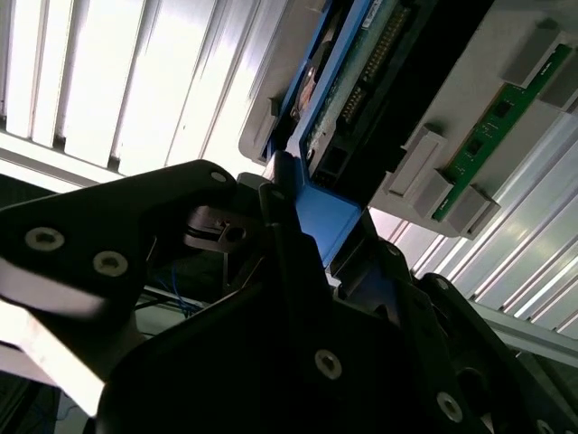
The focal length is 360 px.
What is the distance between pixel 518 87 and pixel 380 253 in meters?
0.199

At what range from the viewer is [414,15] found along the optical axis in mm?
92

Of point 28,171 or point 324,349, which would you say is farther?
point 28,171

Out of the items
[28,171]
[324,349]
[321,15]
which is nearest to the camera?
[324,349]

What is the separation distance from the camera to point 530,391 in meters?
0.085

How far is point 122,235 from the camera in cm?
7.2

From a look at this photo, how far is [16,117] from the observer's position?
0.252m

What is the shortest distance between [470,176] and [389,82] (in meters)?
0.185

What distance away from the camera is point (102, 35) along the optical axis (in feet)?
0.747

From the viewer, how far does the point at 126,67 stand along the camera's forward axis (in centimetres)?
23.8

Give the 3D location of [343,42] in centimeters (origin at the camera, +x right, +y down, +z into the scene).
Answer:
(2.0, -6.1, 12.5)

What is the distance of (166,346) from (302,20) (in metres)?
0.217

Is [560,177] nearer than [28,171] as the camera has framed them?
No

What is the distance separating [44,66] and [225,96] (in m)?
0.120

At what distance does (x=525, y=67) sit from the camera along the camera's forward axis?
8.97 inches

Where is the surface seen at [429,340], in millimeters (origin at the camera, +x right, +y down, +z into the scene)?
(32, 28, 80)

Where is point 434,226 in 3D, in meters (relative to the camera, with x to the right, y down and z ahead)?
(0.126, 0.010, 0.306)

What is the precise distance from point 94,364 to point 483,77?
0.902ft

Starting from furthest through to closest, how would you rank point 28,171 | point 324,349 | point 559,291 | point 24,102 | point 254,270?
point 559,291 > point 28,171 > point 24,102 > point 254,270 > point 324,349

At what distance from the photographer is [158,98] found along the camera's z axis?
24.9 cm

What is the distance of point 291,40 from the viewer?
227 millimetres

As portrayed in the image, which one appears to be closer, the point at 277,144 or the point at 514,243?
the point at 277,144

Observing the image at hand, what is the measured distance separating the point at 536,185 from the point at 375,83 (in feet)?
0.879
